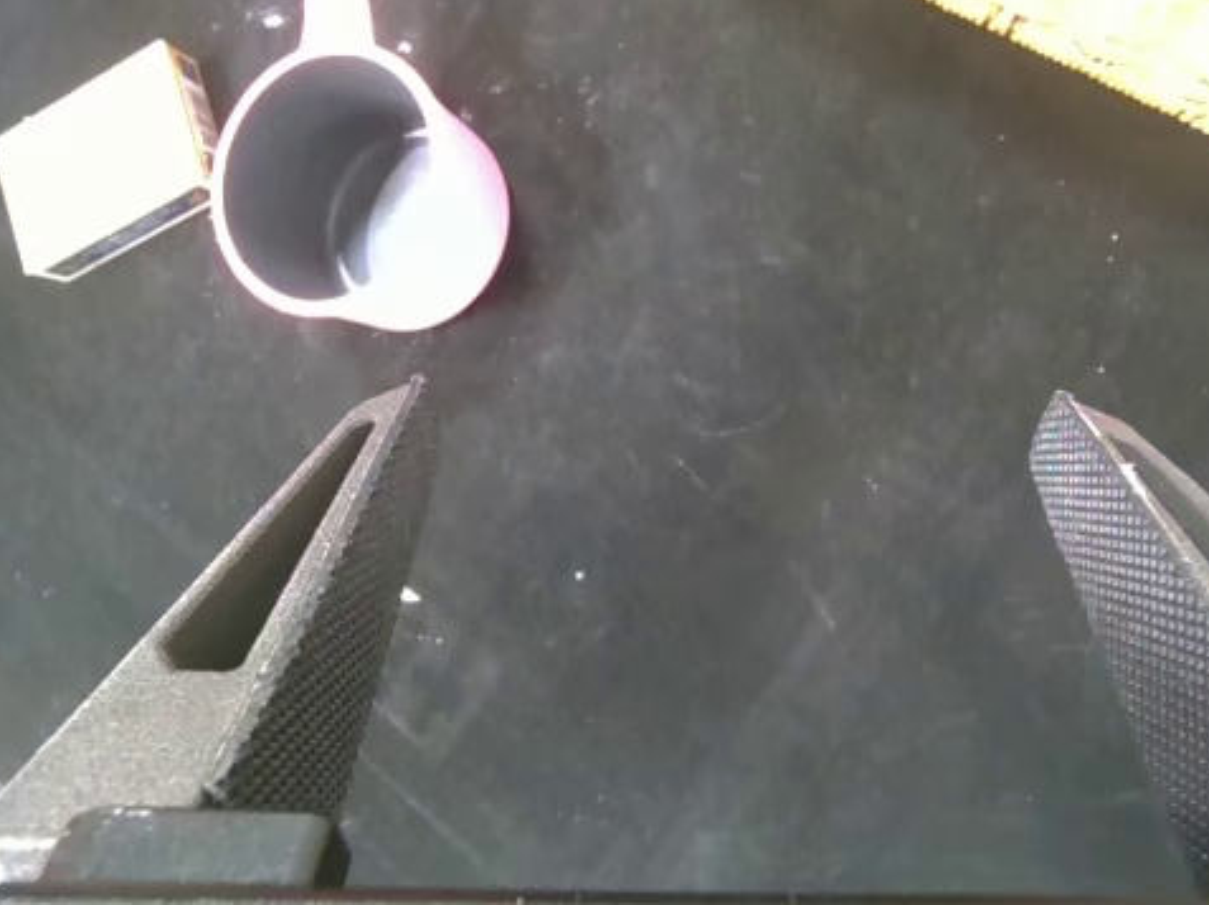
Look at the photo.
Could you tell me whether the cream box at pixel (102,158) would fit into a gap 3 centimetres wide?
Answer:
No.
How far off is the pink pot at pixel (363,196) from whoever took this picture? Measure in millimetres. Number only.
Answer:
319
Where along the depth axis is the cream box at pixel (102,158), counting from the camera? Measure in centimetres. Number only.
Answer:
33.2
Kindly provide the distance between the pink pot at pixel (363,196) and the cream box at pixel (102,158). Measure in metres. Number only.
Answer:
0.115
